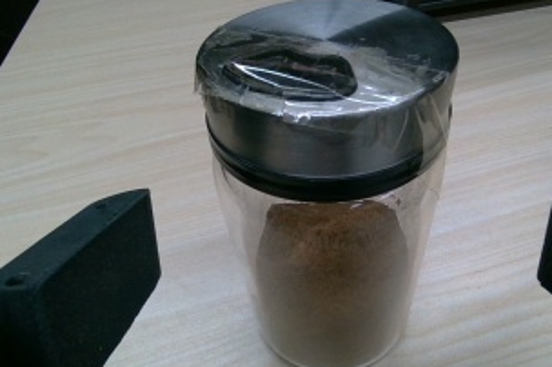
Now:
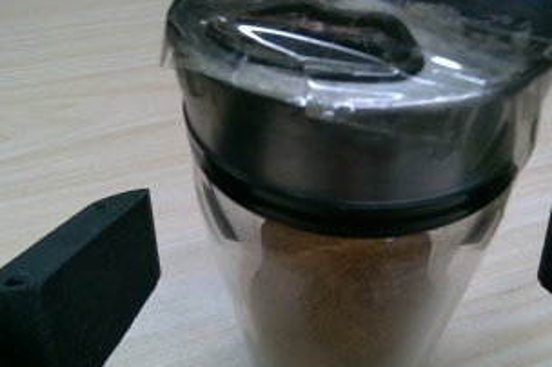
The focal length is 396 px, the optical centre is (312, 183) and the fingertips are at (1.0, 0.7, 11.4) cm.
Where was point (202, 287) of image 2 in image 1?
[217, 274]
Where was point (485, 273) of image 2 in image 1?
[459, 257]
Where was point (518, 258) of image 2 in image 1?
[488, 244]
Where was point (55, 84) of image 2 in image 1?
[83, 106]
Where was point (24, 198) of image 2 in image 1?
[63, 205]
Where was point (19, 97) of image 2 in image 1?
[52, 118]
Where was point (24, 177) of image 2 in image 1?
[61, 187]
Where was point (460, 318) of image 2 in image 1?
[435, 294]
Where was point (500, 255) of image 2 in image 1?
[472, 242]
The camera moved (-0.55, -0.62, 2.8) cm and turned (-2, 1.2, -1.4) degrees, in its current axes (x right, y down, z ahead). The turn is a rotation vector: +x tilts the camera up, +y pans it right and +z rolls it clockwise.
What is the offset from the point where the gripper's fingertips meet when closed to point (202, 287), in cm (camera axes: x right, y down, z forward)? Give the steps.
Same point in image 1: (217, 274)
Lens distortion: small
Corrected for the turn = (217, 274) rotated by (2, -1.2, 1.4) degrees = (207, 258)
Shift in y = 258 - 287 = -29 px
Pixels from centre = 258 - 183 = 75 px
Depth = (focal length · move down - pixels from centre · move ahead) / shift = (396 · (-0.62) - 75 · 2.8) / (-29) = (-245.52 - 210) / (-29) = -455.52 / (-29) = 15.7 cm
Right of the camera = (x - centre x) · depth / focal length = (202 - 312) · 15.7 / 396 = -4.4 cm
Down from the camera = (y - centre y) · depth / focal length = (287 - 183) · 15.7 / 396 = 4.1 cm
Offset = (right, down, depth) - fingertips = (-4.4, 4.1, 15.7) - (1.0, 0.7, 11.4) = (-5.4, 3.4, 4.3) cm
If I closed now, would that point be between the fingertips? no
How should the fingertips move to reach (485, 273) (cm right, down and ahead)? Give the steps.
Same point in image 1: (459, 257)
Lens distortion: small
Corrected for the turn = (459, 257) rotated by (2, -1.2, 1.4) degrees = (447, 246)
Shift in x = 447 - 485 = -38 px
Pixels from centre = 447 - 312 = 135 px
Depth = (focal length · move right - pixels from centre · move ahead) / shift = (396 · (-0.55) - 135 · 2.8) / (-38) = (-217.8 - 378) / (-38) = -595.8 / (-38) = 15.7 cm
Right of the camera = (x - centre x) · depth / focal length = (485 - 312) · 15.7 / 396 = 6.9 cm
Down from the camera = (y - centre y) · depth / focal length = (273 - 183) · 15.7 / 396 = 3.6 cm
Offset = (right, down, depth) - fingertips = (6.9, 3.6, 15.7) - (1.0, 0.7, 11.4) = (5.9, 2.9, 4.3) cm
If I closed now, would that point be between the fingertips? no
